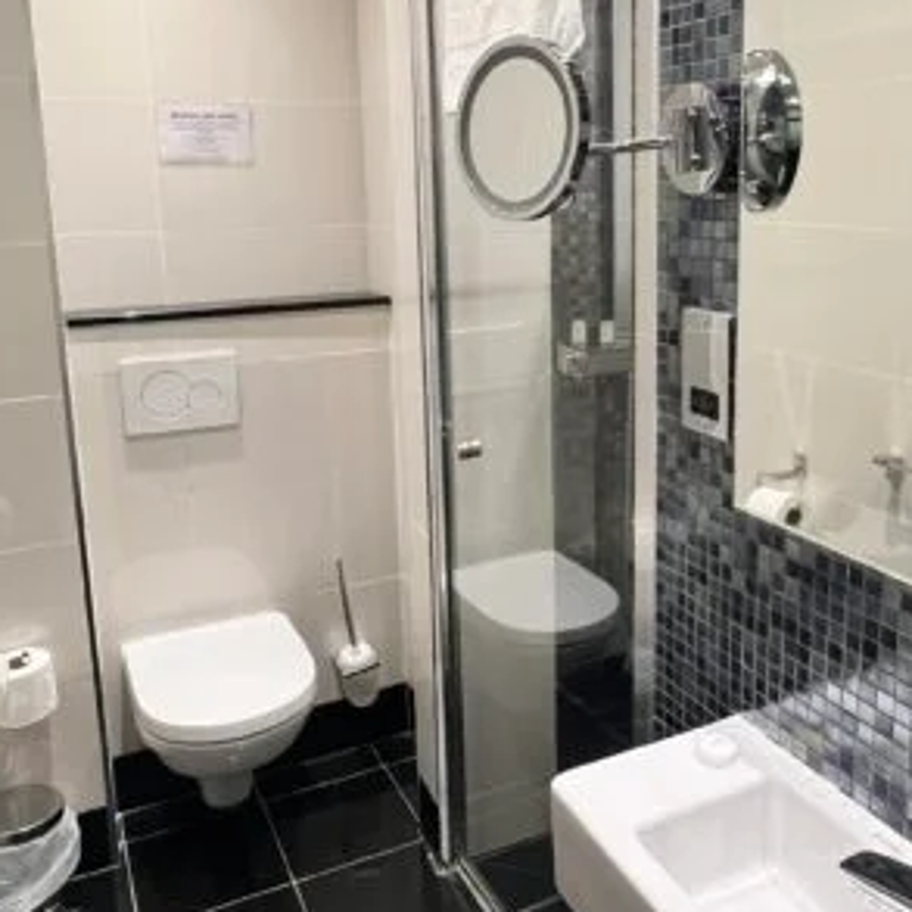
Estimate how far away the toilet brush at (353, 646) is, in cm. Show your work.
Opposite edges: (337, 560), (369, 706)
Actual span across the view ≈ 38.3 cm
Span in pixels = sqrt((369 - 337)^2 + (706 - 560)^2) = 149 px
Focal length ≈ 970 px
Depth = focal length * actual span / span in pixels = 970 * 38.3 / 149 = 249.3 cm
